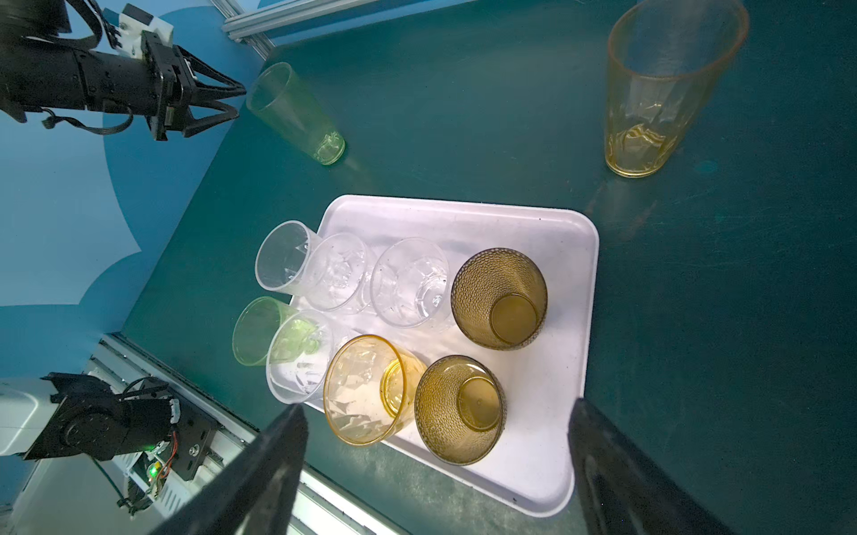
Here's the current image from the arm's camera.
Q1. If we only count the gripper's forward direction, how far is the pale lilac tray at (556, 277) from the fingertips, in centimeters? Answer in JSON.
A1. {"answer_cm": 21.5}

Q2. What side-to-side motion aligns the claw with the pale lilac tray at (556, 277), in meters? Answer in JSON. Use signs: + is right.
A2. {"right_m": 0.135}

